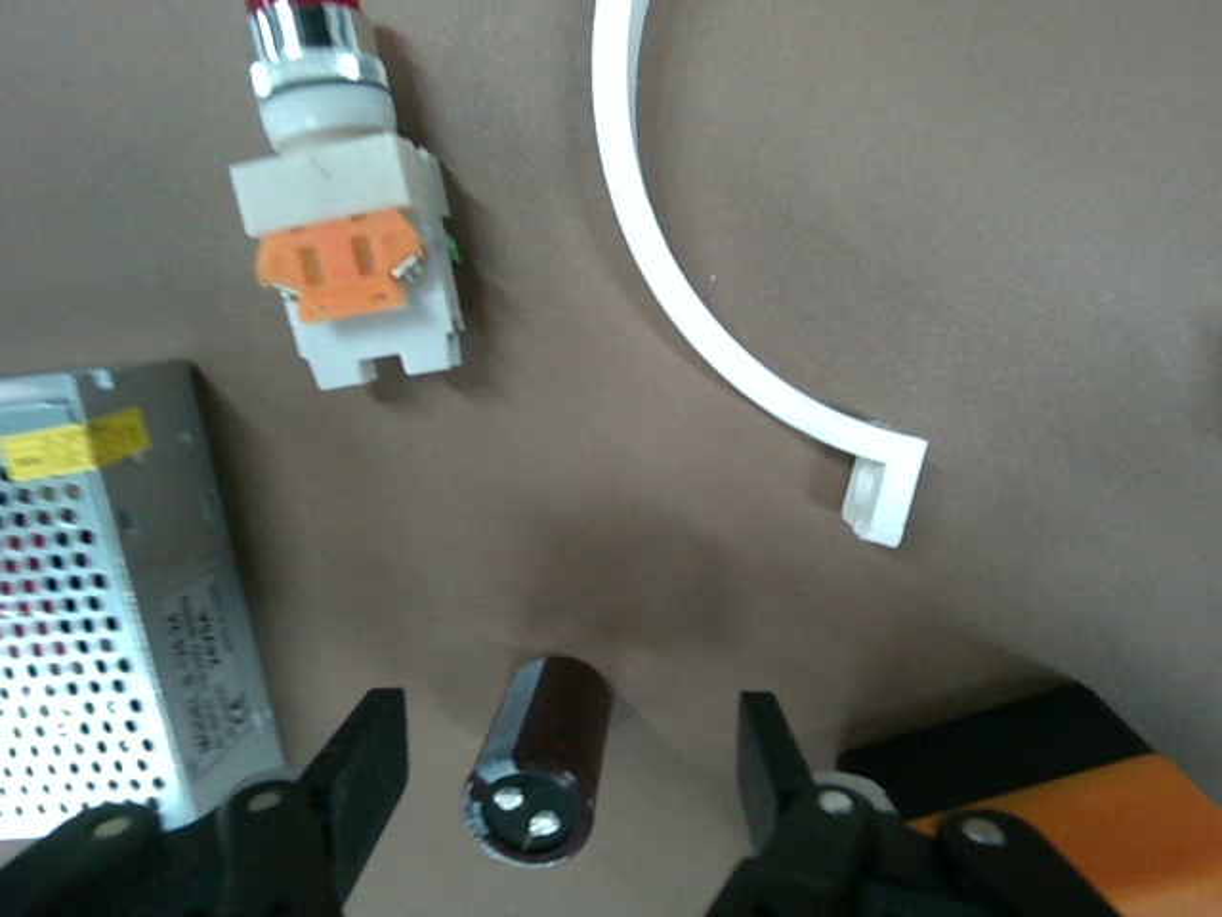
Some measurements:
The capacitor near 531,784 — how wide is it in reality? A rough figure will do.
28 millimeters

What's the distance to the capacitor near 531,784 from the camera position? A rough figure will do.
159 millimeters

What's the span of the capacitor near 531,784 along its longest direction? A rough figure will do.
50 millimeters

